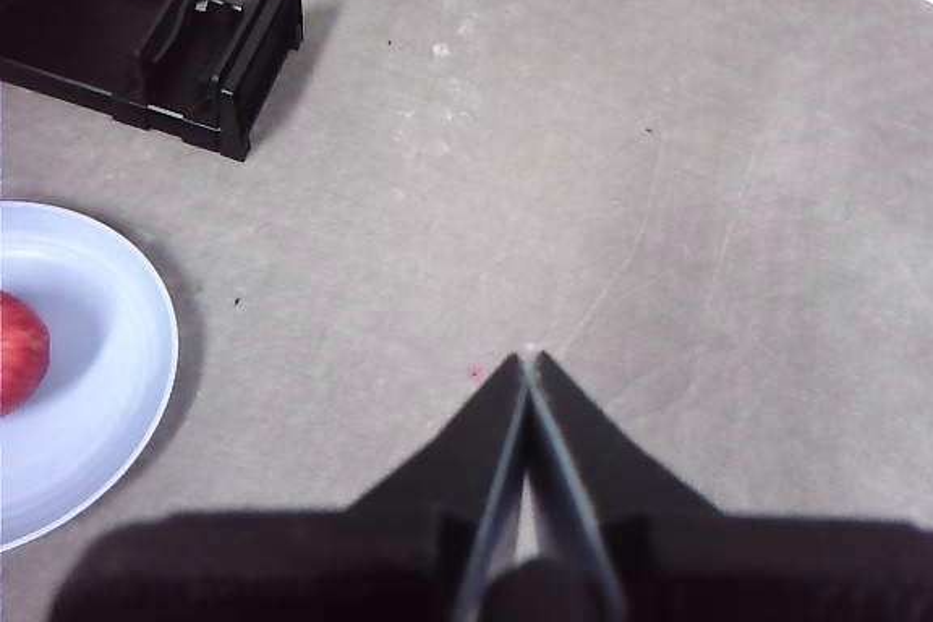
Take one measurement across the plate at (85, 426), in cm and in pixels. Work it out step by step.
Physical size ≈ 16.7 cm
Edge pixels: (89, 217), (89, 506)
Size in pixels = 506 - 217 = 289 px
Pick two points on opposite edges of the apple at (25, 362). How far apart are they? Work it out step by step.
Physical size ≈ 5.1 cm
Edge pixels: (25, 303), (25, 400)
Size in pixels = 400 - 303 = 97 px
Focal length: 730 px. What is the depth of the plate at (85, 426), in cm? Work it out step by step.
Depth = focal length * physical size / size in pixels = 730 * 16.7 / 289 = 42.2 cm
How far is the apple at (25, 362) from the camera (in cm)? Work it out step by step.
Depth = focal length * physical size / size in pixels = 730 * 5.1 / 97 = 38.4 cm
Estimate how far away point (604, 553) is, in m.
0.07
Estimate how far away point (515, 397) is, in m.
0.11
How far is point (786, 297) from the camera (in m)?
0.58
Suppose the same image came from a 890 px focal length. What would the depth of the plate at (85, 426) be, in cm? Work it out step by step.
Depth = focal length * physical size / size in pixels = 890 * 16.7 / 289 = 51.4 cm
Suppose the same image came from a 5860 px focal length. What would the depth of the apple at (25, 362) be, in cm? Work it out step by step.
Depth = focal length * physical size / size in pixels = 5860 * 5.1 / 97 = 308.1 cm
